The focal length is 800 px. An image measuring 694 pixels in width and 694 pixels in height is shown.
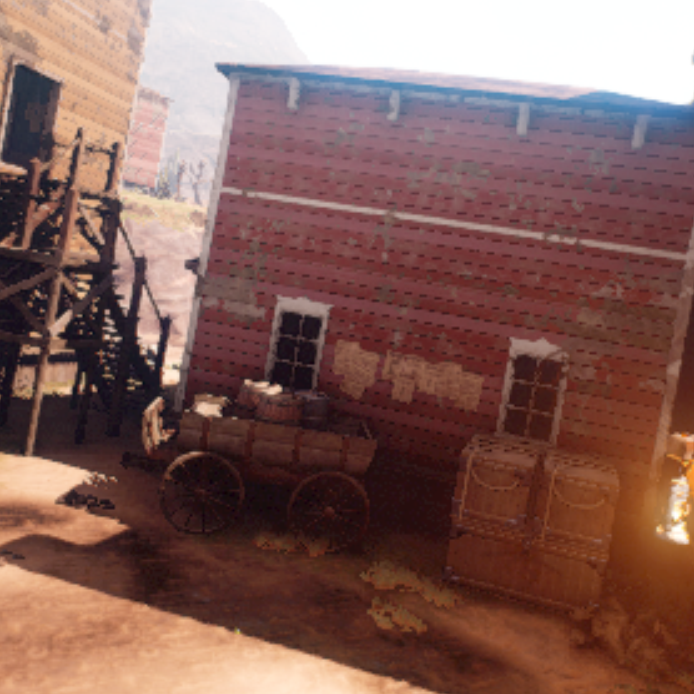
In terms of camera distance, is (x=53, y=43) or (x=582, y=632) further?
(x=53, y=43)

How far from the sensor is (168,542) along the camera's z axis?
10724mm

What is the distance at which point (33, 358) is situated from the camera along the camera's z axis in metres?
19.5

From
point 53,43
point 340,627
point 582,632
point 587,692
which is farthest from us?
point 53,43

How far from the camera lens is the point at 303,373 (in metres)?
14.1

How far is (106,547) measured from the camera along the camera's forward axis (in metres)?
10.2

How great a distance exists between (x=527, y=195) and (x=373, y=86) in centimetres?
313

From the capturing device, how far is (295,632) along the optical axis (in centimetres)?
871

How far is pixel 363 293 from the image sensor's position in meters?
13.3

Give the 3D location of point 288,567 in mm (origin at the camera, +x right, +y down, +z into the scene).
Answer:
(-749, 2809, 10553)

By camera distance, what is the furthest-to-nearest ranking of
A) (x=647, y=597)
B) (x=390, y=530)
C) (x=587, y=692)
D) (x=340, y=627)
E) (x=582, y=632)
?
(x=390, y=530)
(x=647, y=597)
(x=582, y=632)
(x=340, y=627)
(x=587, y=692)

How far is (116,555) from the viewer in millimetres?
9978

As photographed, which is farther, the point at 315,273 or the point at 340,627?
the point at 315,273

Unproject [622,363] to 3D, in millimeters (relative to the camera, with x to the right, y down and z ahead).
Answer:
(4249, 206, 12257)

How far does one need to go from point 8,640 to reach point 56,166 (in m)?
13.6

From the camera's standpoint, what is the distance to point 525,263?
41.3 ft

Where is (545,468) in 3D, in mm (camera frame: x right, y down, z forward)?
(2642, 1566, 10694)

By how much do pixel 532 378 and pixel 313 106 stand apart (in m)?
5.98

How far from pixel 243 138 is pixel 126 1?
343 inches

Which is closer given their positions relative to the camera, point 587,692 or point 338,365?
point 587,692

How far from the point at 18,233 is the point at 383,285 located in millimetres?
7144

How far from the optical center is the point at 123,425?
676 inches

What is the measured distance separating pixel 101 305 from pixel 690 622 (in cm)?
1082
